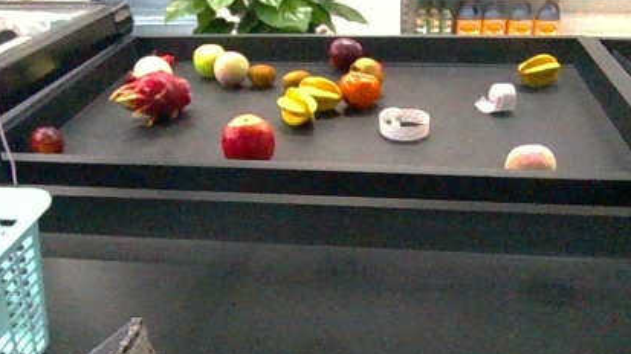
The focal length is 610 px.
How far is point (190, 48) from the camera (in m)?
1.598
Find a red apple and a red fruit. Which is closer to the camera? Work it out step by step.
Red apple: at (248, 136), depth ≈ 102.7 cm
Red fruit: at (156, 95), depth ≈ 119.3 cm
Comparison: 102.7 < 119.3
Answer: red apple
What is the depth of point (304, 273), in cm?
80.0
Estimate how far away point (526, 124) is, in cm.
118.1
